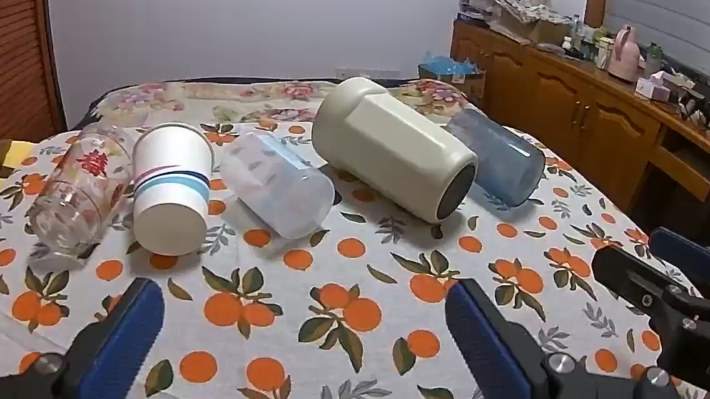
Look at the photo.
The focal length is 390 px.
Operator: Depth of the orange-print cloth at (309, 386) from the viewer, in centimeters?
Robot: ~18.0 cm
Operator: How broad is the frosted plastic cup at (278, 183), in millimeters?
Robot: ~53 mm
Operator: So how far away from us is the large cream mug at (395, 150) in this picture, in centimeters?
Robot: ~29.5 cm
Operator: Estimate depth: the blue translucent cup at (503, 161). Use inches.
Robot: ~12.7 in
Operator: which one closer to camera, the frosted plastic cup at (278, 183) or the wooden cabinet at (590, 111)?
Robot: The frosted plastic cup
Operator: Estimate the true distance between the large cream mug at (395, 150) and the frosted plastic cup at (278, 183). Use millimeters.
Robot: ~97 mm
